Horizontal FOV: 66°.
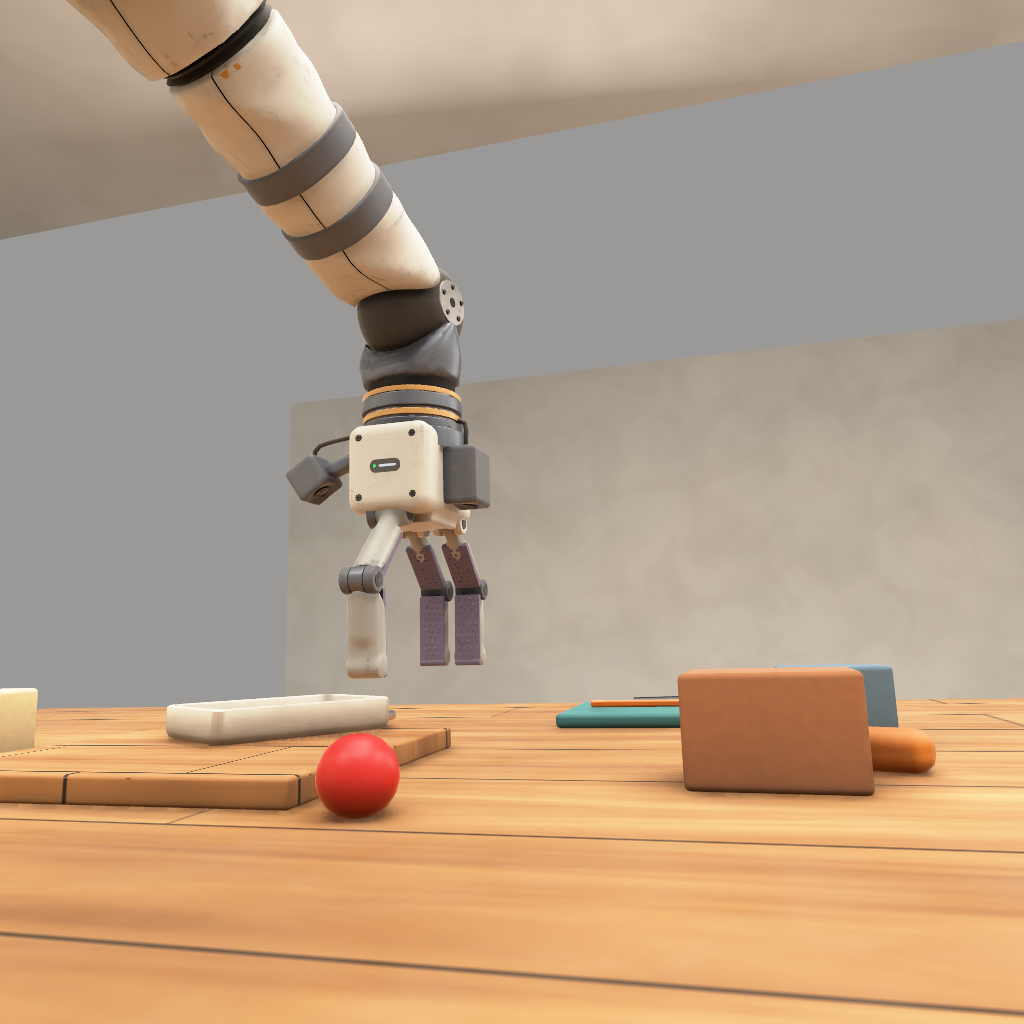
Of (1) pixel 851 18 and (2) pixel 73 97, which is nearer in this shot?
(1) pixel 851 18

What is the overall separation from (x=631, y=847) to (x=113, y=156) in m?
3.300

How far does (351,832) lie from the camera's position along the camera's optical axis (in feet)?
0.991

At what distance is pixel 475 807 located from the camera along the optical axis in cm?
34.3

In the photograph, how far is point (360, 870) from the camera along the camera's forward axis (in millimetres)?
249

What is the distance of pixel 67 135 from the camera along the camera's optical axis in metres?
2.730

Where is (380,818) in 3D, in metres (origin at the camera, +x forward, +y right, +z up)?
(0.326, -0.055, -0.128)

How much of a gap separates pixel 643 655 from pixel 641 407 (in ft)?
5.177

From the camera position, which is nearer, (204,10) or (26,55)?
(204,10)

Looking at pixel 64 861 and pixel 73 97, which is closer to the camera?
pixel 64 861

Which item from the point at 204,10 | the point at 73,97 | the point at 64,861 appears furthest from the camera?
the point at 73,97

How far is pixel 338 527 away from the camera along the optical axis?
5.481 meters

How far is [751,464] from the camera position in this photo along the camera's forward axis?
482.6 centimetres

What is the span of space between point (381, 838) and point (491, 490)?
4951 mm

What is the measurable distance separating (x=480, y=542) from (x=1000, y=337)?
11.017ft

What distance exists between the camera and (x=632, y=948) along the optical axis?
7.05 inches

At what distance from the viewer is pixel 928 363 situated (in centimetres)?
465.5

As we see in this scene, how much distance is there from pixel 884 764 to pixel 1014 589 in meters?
4.748

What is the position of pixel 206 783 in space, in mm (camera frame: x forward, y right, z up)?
(357, -139, -124)

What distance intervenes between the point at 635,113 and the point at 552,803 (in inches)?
111.15

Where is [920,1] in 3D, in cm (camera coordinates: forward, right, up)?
(225.8, 117.9, 147.3)

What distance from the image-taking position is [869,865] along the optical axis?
0.239 metres

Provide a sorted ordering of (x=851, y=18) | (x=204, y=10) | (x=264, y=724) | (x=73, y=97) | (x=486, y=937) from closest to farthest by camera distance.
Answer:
(x=486, y=937), (x=204, y=10), (x=264, y=724), (x=851, y=18), (x=73, y=97)
